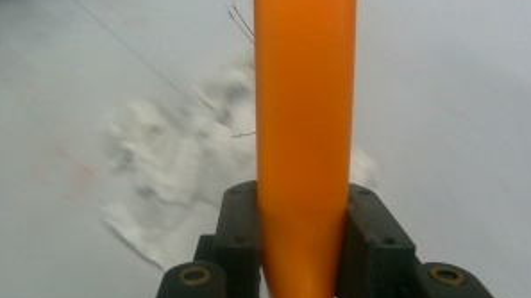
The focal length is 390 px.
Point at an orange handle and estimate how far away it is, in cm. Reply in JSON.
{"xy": [303, 6], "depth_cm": 8.0}
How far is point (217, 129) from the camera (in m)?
0.265
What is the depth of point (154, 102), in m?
0.285
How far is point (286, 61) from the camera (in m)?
0.082
